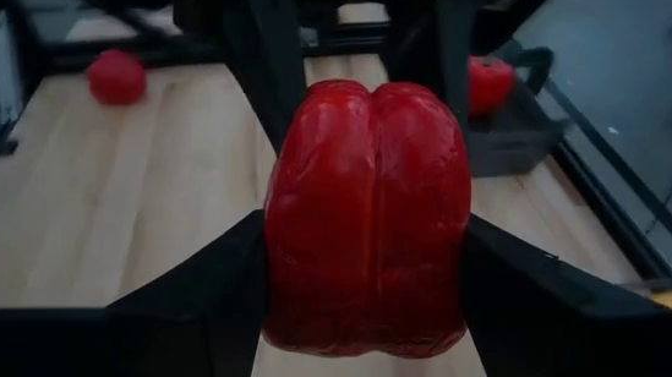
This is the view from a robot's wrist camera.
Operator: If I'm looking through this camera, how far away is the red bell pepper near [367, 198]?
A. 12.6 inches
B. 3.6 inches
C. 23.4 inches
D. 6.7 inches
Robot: B
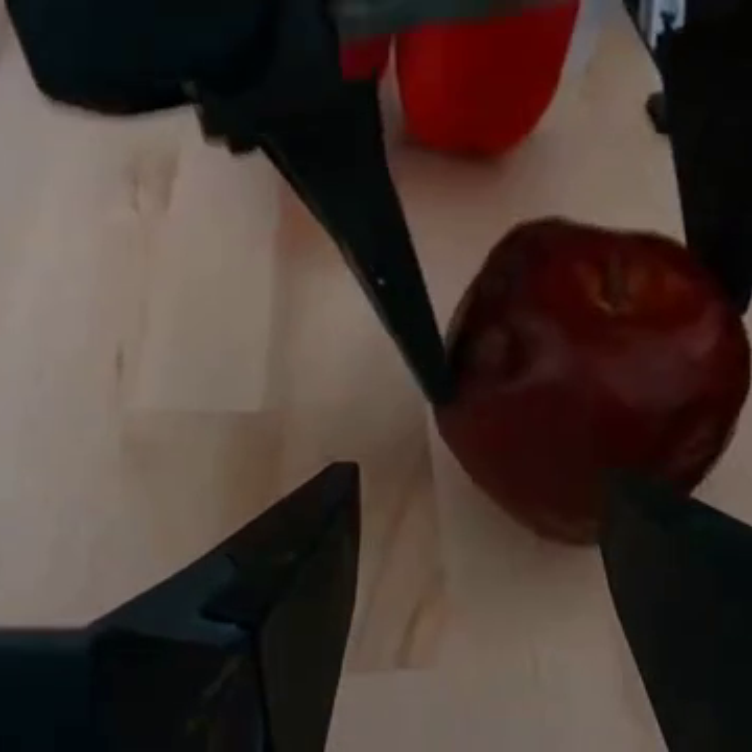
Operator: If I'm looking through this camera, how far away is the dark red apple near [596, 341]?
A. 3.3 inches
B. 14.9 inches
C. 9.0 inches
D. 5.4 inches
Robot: D
